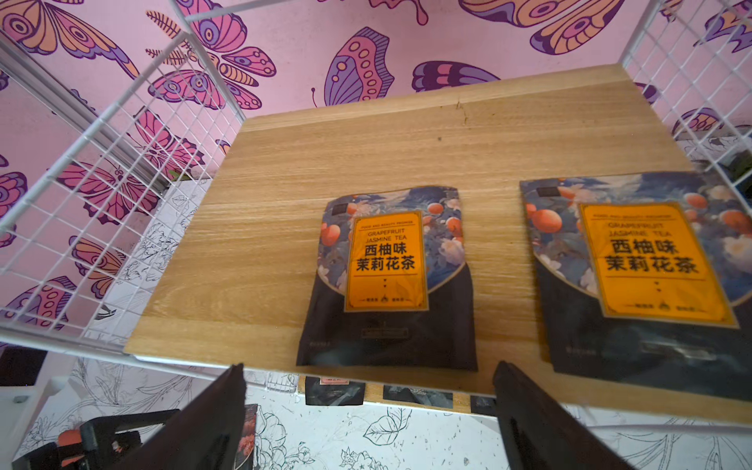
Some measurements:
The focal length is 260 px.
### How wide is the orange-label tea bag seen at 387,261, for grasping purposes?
3.8 centimeters

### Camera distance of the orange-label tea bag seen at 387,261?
13.1 centimeters

